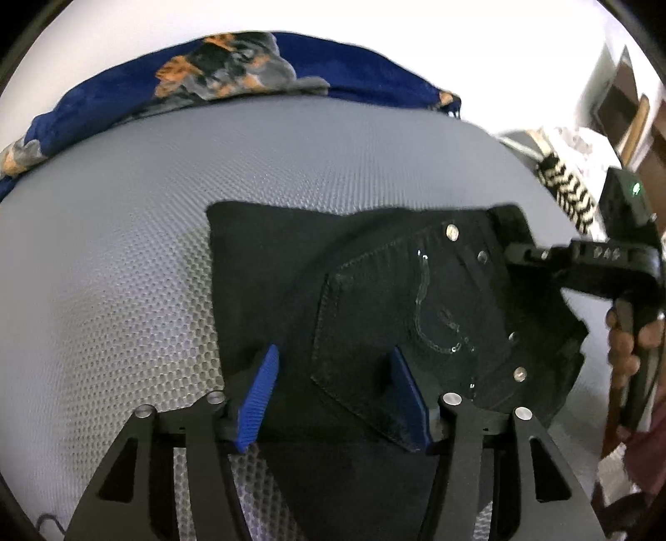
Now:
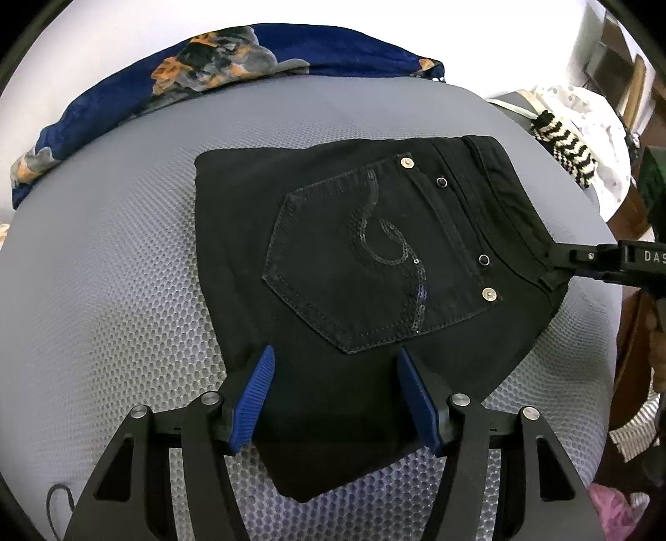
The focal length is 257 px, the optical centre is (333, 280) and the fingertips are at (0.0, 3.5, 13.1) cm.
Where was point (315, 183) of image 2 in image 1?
[361, 256]
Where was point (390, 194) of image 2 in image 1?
[440, 273]
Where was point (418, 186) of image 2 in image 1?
[464, 263]
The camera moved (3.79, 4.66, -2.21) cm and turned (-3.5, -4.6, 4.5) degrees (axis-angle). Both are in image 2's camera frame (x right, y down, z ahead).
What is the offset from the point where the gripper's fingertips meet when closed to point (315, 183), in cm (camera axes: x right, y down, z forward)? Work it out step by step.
In image 1: (361, 256)
Lens distortion: small
Corrected for the turn = (361, 256) rotated by (3.5, 4.6, -4.5) degrees = (380, 237)
Disparity in x = 380 - 315 = 65 px
Pixels from centre = 380 - 333 = 47 px
Depth = (focal length × move right - pixels from centre × move ahead) / disparity = (257 × 3.79 - 47 × (-2.21)) / 65 = (974.03 - (-103.87)) / 65 = 1077.9 / 65 = 16.6 cm
Right of the camera ≈ -1.2 cm
Down from the camera ≈ -6.6 cm
From the fingertips = (right, down, depth) - fingertips = (-1.2, -6.6, 16.6) - (0.0, 3.5, 13.1) = (-1.2, -10.1, 3.5) cm
Between the fingers? no
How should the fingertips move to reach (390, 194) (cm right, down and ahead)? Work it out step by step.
In image 1: (440, 273)
Lens distortion: small
Corrected for the turn = (440, 273) rotated by (3.5, 4.6, -4.5) degrees = (464, 247)
Disparity in x = 464 - 390 = 74 px
Pixels from centre = 464 - 333 = 131 px
Depth = (focal length × move right - pixels from centre × move ahead) / disparity = (257 × 3.79 - 131 × (-2.21)) / 74 = (974.03 - (-289.51)) / 74 = 1263.54 / 74 = 17.1 cm
Right of the camera ≈ 4.0 cm
Down from the camera ≈ -6.1 cm
From the fingertips = (right, down, depth) - fingertips = (4.0, -6.1, 17.1) - (0.0, 3.5, 13.1) = (4.0, -9.6, 4.0) cm
Between the fingers? no
